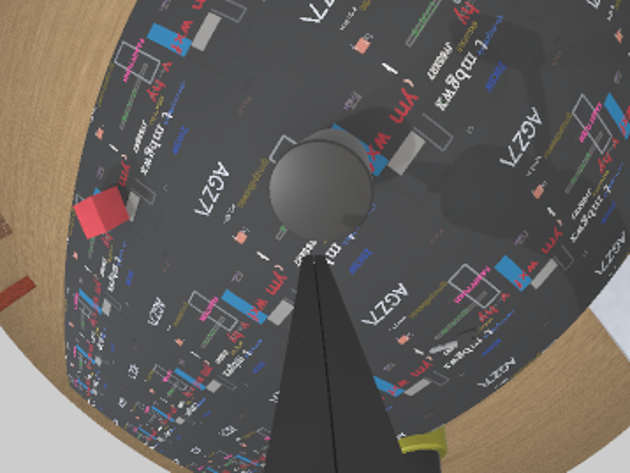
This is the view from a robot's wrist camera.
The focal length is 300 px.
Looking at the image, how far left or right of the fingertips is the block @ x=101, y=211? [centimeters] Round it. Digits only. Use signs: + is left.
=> 19
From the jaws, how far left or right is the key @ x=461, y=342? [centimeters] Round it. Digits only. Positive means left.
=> -16
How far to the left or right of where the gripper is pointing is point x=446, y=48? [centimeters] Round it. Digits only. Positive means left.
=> -10
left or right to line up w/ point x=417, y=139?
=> right
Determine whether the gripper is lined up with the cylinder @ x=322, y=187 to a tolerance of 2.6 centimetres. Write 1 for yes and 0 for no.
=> 1
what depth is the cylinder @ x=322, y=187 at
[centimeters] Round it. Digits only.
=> 14
